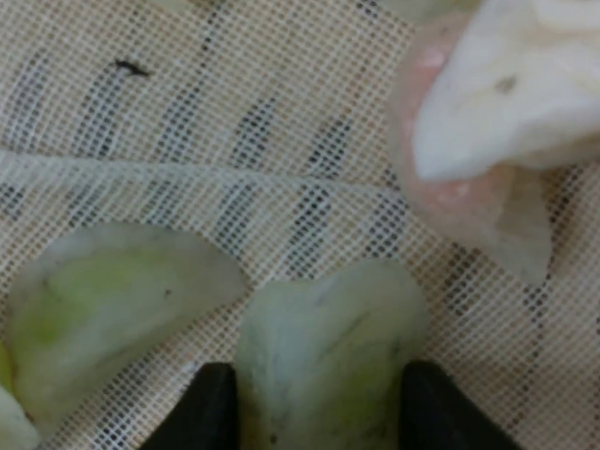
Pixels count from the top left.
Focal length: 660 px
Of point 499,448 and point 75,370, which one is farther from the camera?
Point 75,370.
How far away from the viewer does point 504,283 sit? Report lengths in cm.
11.6 centimeters.
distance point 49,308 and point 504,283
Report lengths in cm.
7.8 centimeters.
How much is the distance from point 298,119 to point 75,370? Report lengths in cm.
5.7 centimeters.
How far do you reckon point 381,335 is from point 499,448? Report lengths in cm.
3.0 centimeters.
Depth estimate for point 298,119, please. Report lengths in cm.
11.6 centimeters.
